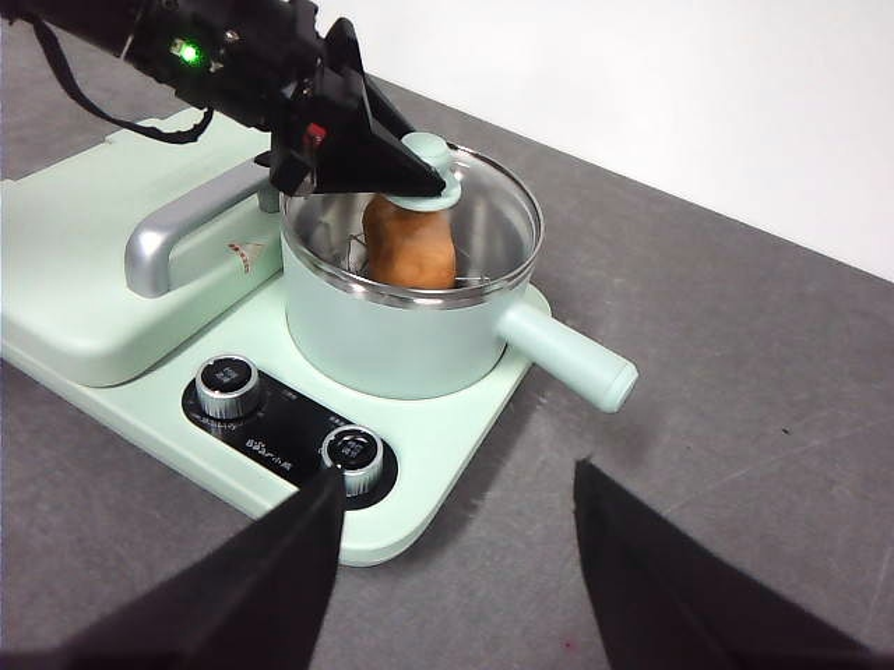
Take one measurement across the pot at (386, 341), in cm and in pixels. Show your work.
Actual span ≈ 16.3 cm
Edges: (454, 392), (469, 149)
Apparent span = √((469 − 454)² + (392 − 149)²) = 243 px
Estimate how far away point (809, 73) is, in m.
0.608
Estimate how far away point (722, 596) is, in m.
0.076
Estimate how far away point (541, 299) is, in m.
0.464
